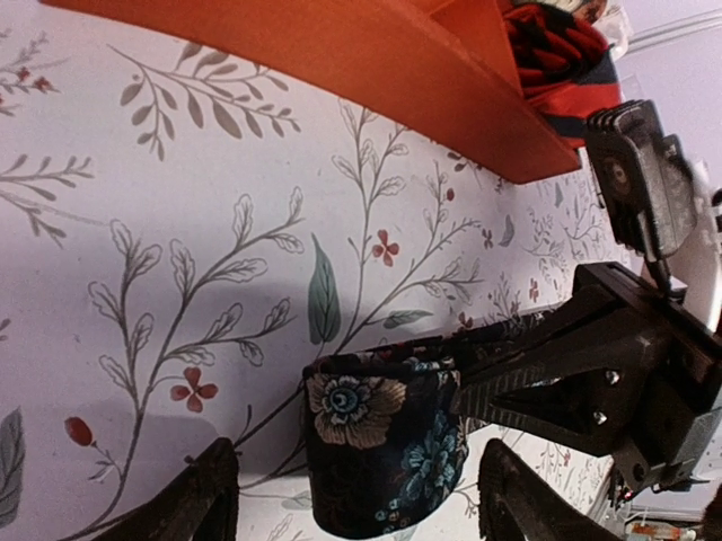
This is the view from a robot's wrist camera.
### Looking down the gripper's axis, how far ahead of the tips is the orange divided tray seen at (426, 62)?
Approximately 7.5cm.

### What's the image-vertical offset of the orange divided tray from the gripper's line in the wrist camera?
Up: 9.9cm.

### Should the end effector go left or right so it's aligned with the orange divided tray?
Right.

